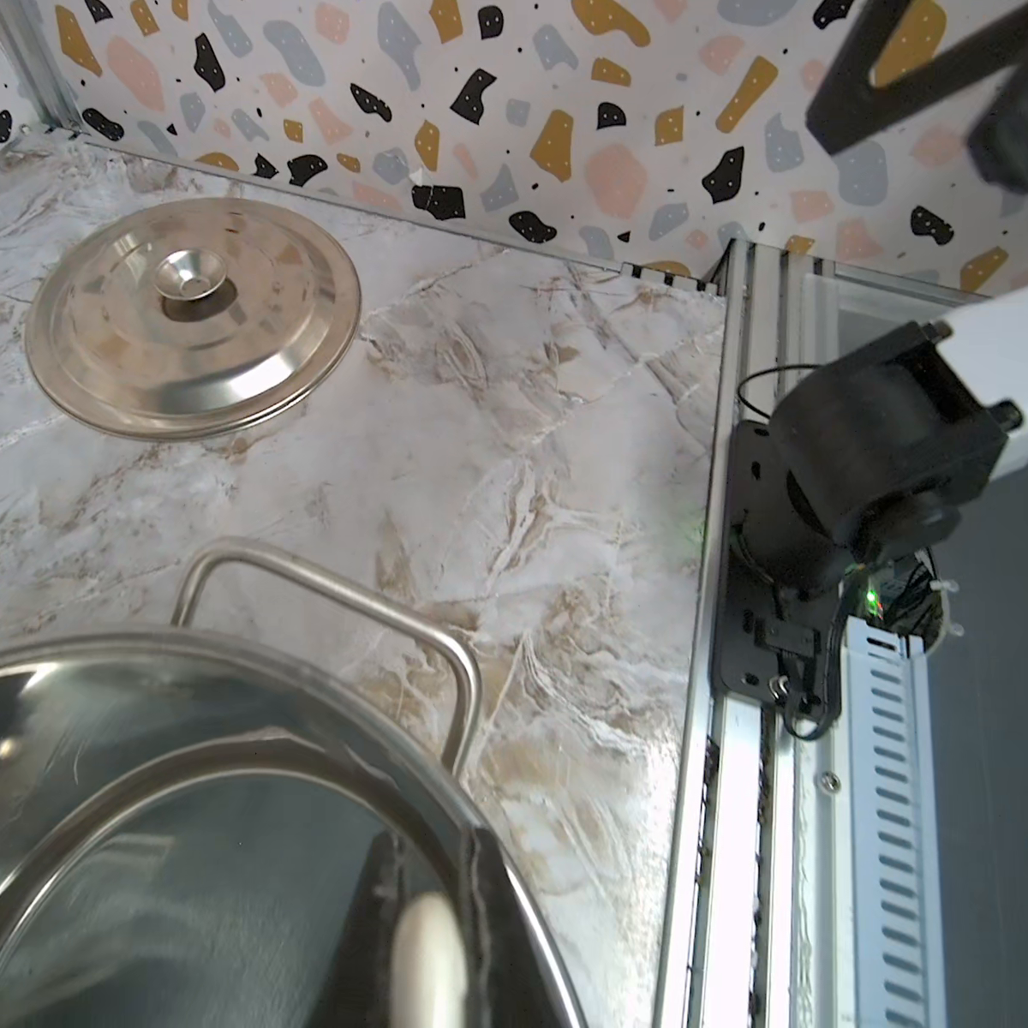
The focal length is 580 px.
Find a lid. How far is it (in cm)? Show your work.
Pixel: (194, 315)
Endpoints: (26, 351), (358, 285)
Size in the image = sqrt((358 - 26)^2 + (351 - 285)^2) = 338 px
Actual size: about 25.8 cm
Depth = focal length * actual size / size in the image = 580 * 25.8 / 338 = 44.3 cm
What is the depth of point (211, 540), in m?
0.37
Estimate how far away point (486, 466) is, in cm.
41.0
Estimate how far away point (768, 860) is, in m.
0.30
